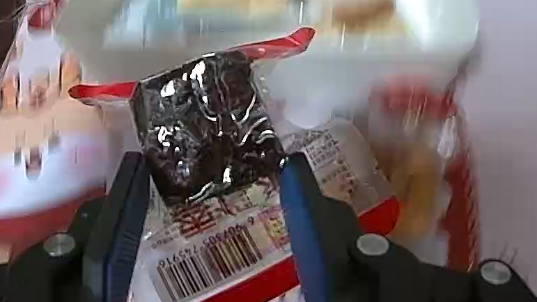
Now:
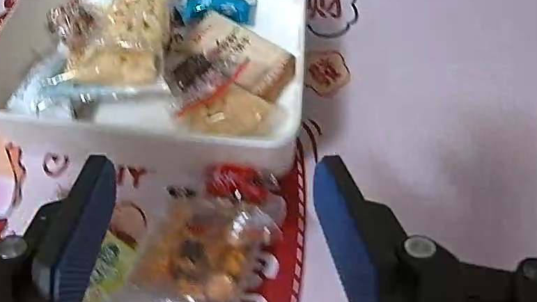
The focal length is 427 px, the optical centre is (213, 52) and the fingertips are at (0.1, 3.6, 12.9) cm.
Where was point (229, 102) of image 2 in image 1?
[370, 24]
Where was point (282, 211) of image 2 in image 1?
[455, 134]
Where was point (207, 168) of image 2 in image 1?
[375, 88]
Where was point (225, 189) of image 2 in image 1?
[405, 108]
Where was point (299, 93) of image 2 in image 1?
[471, 2]
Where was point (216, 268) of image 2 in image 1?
[402, 200]
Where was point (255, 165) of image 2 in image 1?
[427, 81]
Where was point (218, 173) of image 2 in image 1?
[391, 92]
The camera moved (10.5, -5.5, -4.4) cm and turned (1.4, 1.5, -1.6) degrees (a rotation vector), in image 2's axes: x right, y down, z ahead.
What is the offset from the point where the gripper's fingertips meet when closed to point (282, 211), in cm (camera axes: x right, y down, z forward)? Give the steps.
Same point in image 1: (455, 134)
Lens distortion: too large to triangulate
Depth by eye ≈ 31.6 cm
Right of the camera ≈ 5.4 cm
Down from the camera ≈ 12.5 cm
Offset = (right, down, depth) − fingertips = (5.4, 12.5, 31.6) − (0.1, 3.6, 12.9) = (5.3, 8.9, 18.7) cm
Would the fingertips close on that exact spot? no
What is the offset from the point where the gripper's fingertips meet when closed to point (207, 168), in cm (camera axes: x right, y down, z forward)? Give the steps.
Same point in image 1: (375, 88)
Lens distortion: small
With the camera's turn undone = (375, 88) rotated by (-1.4, -1.5, 1.6) degrees = (362, 102)
Shift in x = 362 − 207 = 155 px
Pixels from centre = 362 − 213 = 149 px
Depth = (focal length × move right − pixels from centre × move ahead) / shift = (427 × 10.5 − 149 × (-4.4)) / 155 = (4483.5 − (-655.6)) / 155 = 5139.1 / 155 = 33.2 cm
Right of the camera ≈ -0.5 cm
Down from the camera ≈ 9.3 cm
Offset = (right, down, depth) − fingertips = (-0.5, 9.3, 33.2) − (0.1, 3.6, 12.9) = (-0.6, 5.7, 20.3) cm
Would the fingertips close on that exact spot? no
